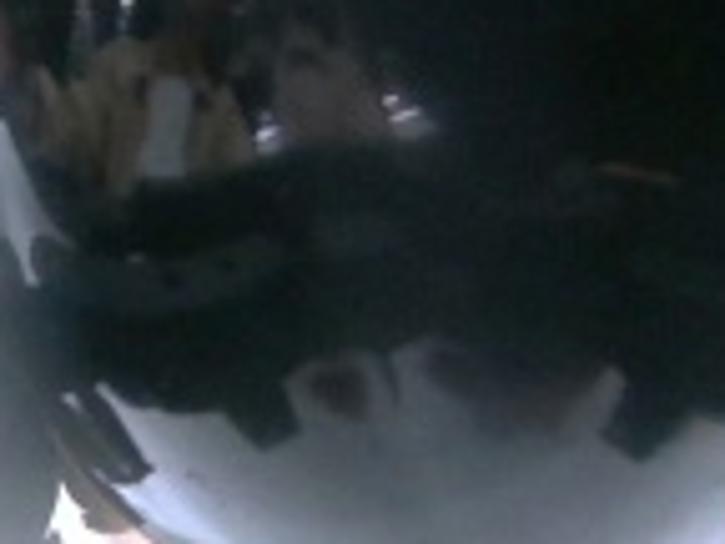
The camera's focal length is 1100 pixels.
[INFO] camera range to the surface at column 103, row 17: 5 cm
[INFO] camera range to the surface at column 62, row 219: 6 cm
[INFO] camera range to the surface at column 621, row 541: 7 cm
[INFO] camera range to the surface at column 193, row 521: 7 cm
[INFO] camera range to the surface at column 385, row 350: 5 cm
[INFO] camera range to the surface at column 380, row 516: 6 cm
